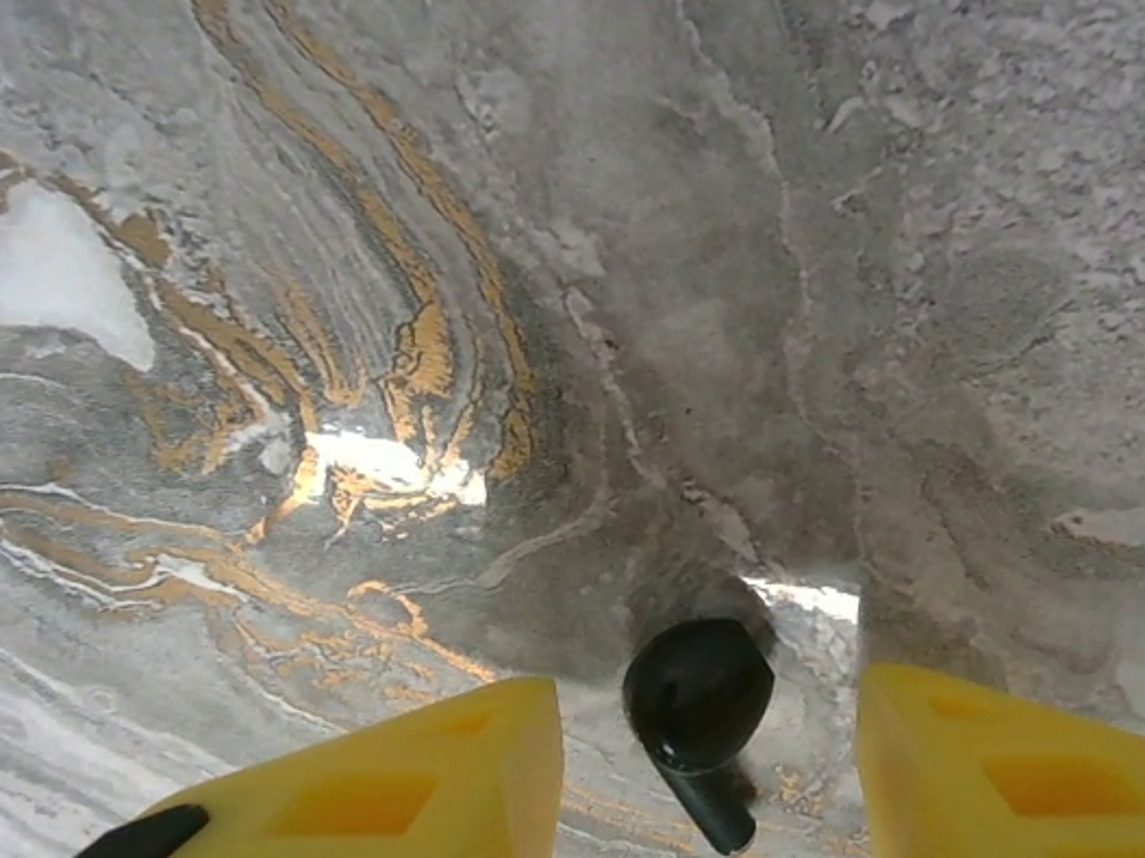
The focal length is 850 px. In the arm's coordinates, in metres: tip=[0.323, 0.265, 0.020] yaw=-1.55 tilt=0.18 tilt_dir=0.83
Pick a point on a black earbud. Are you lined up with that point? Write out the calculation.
Black earbud: pixel (698, 691)
Where the gripper would land: (707, 708)
Error right in the picture ≈ -0.001 m
Error up in the picture ≈ 0.003 m
Picture right, in the arm's axes = (cos(yaw), sin(yaw)) = (cos(-1.55), sin(-1.55)) = (0.021, -1.000)
Picture up, in the arm's axes = (-sin(yaw), cos(yaw)) = (1.000, 0.021)
Move = error right × picture right + error up × picture up = -0.001 × (0.021, -1.000) + 0.003 × (1.000, 0.021) = (0.003, 0.001) m
New position = tip + move = (0.323, 0.265) + (0.003, 0.001) = (0.326, 0.266) m
Distance to move = √(0.003² + 0.001²) = 0.003 m
Lined up (within 0.02 m)? 0.003 < 0.02, so yes
